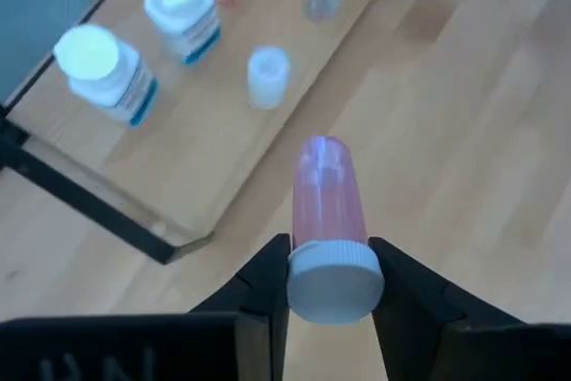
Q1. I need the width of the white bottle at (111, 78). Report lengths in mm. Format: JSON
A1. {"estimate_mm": 52}

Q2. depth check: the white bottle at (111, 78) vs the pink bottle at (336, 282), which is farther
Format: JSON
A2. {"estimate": "white bottle"}

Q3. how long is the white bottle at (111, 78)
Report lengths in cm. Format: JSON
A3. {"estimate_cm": 8.2}

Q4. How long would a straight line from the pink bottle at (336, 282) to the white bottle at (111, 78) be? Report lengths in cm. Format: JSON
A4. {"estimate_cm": 23.2}

